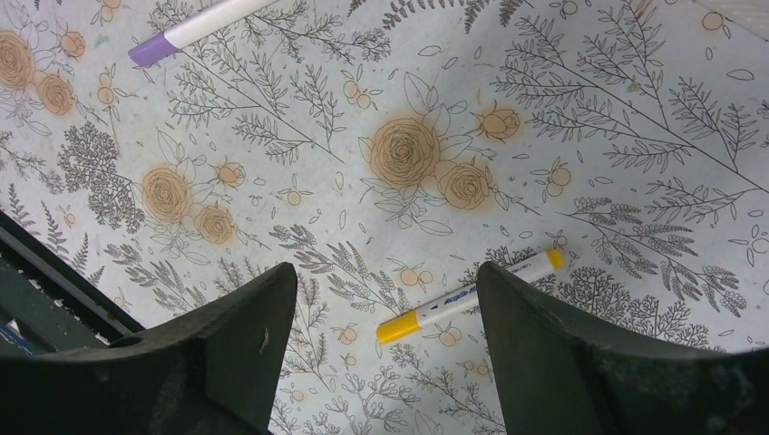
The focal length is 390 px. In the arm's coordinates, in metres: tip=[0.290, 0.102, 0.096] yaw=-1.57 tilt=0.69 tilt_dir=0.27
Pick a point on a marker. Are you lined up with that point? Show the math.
Marker: at (535, 267)
Going straight down, the gripper lands at: (421, 220)
Gap right in the image ≈ 0.066 m
Gap up in the image ≈ -0.022 m
Image right, in the arm's axes = (cos(yaw), sin(yaw)) = (cos(-1.57), sin(-1.57)) = (0.001, -1.000)
Image up, in the arm's axes = (-sin(yaw), cos(yaw)) = (1.000, 0.001)
Move = gap right * image right + gap up * image up = 0.066 * (0.001, -1.000) + (-0.022) * (1.000, 0.001) = (-0.022, -0.066) m
Goal = tip + move = (0.290, 0.102) + (-0.022, -0.066) = (0.268, 0.036) m
Length of the move = sqrt((-0.022)^2 + (-0.066)^2) = 0.070 m
Lined up (within 0.02 m)? 0.070 >= 0.02, so no
